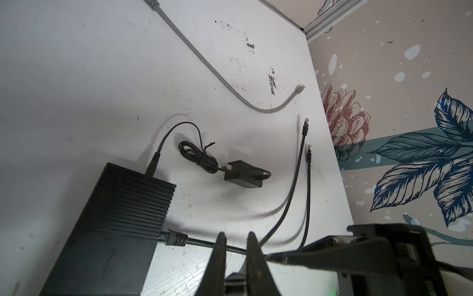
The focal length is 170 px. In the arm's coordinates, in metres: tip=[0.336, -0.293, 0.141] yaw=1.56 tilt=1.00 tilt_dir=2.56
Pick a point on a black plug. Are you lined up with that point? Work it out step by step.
Black plug: pixel (174, 238)
Spot straight below the gripper: (160, 222)
Gap right in the picture ≈ 0.010 m
Gap up in the picture ≈ -0.014 m
Picture right, in the arm's axes = (cos(yaw), sin(yaw)) = (cos(1.56), sin(1.56)) = (0.011, 1.000)
Picture up, in the arm's axes = (-sin(yaw), cos(yaw)) = (-1.000, 0.011)
Move = gap right * picture right + gap up * picture up = 0.010 * (0.011, 1.000) + (-0.014) * (-1.000, 0.011) = (0.014, 0.010) m
New position = tip + move = (0.336, -0.293) + (0.014, 0.010) = (0.350, -0.283) m
Distance to move = sqrt(0.014^2 + 0.010^2) = 0.017 m
Lined up (within 0.02 m)? 0.017 < 0.02, so yes
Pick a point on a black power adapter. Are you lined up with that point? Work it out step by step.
Black power adapter: pixel (242, 176)
Spot straight below the gripper: (160, 222)
Gap right in the picture ≈ 0.092 m
Gap up in the picture ≈ 0.052 m
Picture right, in the arm's axes = (cos(yaw), sin(yaw)) = (cos(1.56), sin(1.56)) = (0.011, 1.000)
Picture up, in the arm's axes = (-sin(yaw), cos(yaw)) = (-1.000, 0.011)
Move = gap right * picture right + gap up * picture up = 0.092 * (0.011, 1.000) + 0.052 * (-1.000, 0.011) = (-0.051, 0.093) m
New position = tip + move = (0.336, -0.293) + (-0.051, 0.093) = (0.285, -0.200) m
Distance to move = sqrt((-0.051)^2 + 0.093^2) = 0.106 m
Lined up (within 0.02 m)? 0.106 >= 0.02, so no
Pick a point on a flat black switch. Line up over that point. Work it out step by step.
Flat black switch: pixel (115, 217)
Spot straight below the gripper: (160, 222)
Gap right in the picture ≈ -0.046 m
Gap up in the picture ≈ 0.009 m
Picture right, in the arm's axes = (cos(yaw), sin(yaw)) = (cos(1.56), sin(1.56)) = (0.011, 1.000)
Picture up, in the arm's axes = (-sin(yaw), cos(yaw)) = (-1.000, 0.011)
Move = gap right * picture right + gap up * picture up = -0.046 * (0.011, 1.000) + 0.009 * (-1.000, 0.011) = (-0.010, -0.046) m
New position = tip + move = (0.336, -0.293) + (-0.010, -0.046) = (0.326, -0.339) m
Distance to move = sqrt((-0.010)^2 + (-0.046)^2) = 0.047 m
Lined up already (within 0.02 m)? 0.047 >= 0.02, so no
